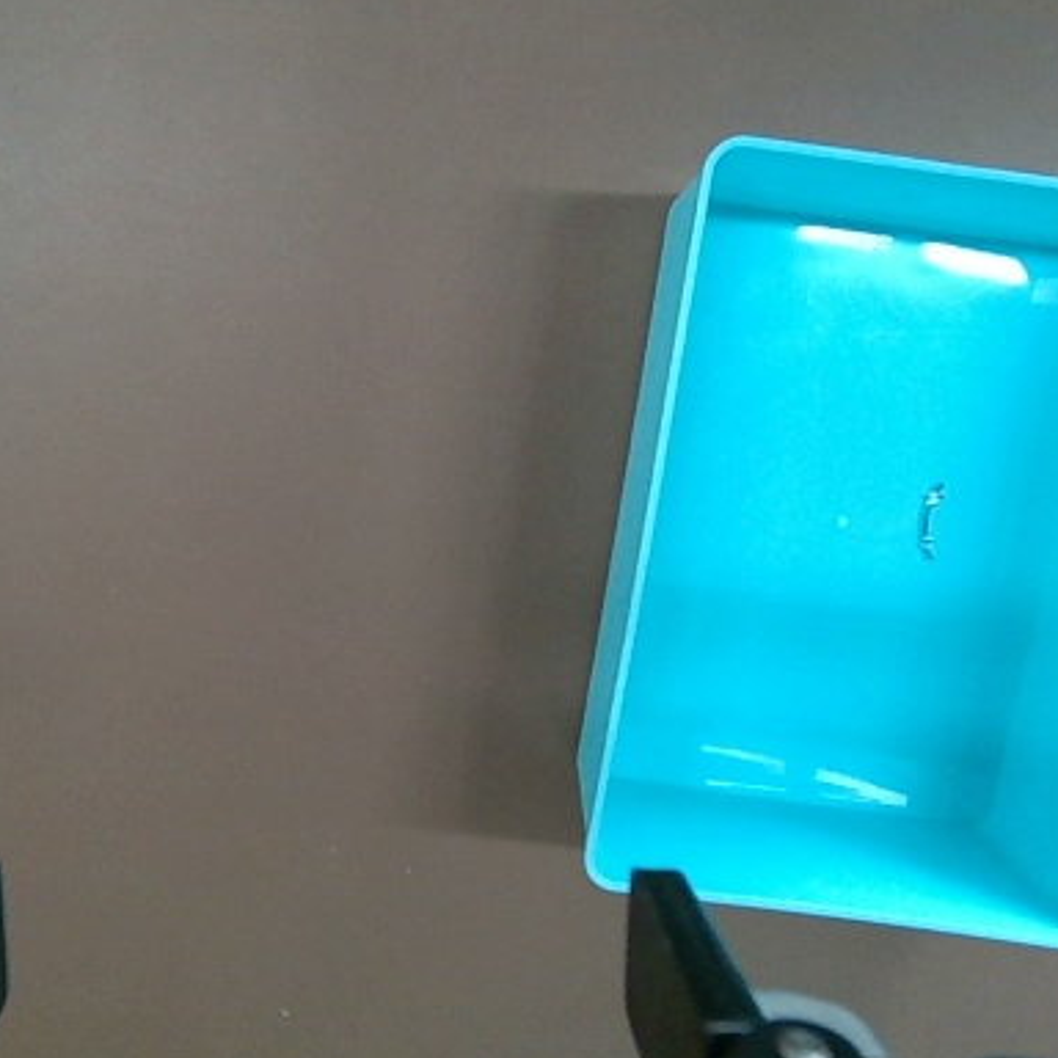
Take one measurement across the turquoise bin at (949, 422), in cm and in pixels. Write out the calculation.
Physical size ≈ 31.8 cm
Edges: (865, 919), (990, 172)
Apparent size = √((990 − 865)² + (919 − 172)²) = 757 px
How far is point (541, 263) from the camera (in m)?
0.524
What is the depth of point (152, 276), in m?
0.530
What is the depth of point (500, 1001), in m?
0.590
